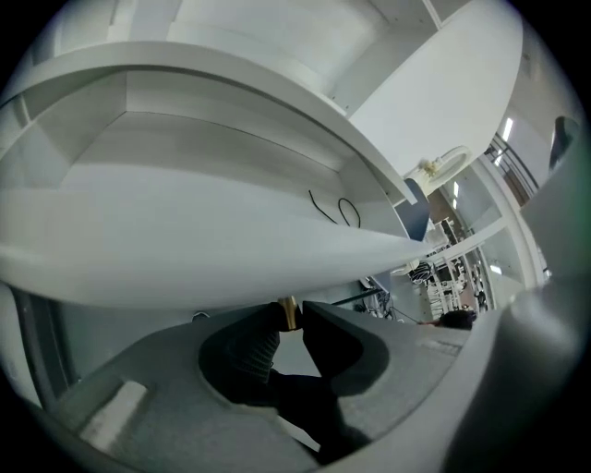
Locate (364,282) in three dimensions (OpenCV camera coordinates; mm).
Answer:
(608, 416, 1085)

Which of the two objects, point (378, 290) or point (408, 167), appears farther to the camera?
point (408, 167)

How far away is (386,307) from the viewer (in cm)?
116.2

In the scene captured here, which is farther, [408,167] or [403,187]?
[408,167]

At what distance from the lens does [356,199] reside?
0.990ft

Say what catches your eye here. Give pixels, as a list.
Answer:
- small brass knob (288, 308)

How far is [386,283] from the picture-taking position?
654 mm

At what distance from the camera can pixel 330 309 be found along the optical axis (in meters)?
0.08

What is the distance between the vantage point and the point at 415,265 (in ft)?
3.99

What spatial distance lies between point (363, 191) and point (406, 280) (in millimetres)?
2516

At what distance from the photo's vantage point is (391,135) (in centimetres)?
67.6

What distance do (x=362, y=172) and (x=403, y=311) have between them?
1994 millimetres

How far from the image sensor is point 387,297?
1.24 meters

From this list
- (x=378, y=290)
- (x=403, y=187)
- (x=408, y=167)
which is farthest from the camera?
(x=408, y=167)

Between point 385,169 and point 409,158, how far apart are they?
124.3 centimetres

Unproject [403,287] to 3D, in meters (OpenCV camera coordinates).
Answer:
(1.623, 0.799, 1.671)

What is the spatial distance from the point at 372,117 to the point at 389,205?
2.297ft

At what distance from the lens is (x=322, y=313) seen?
0.08 meters
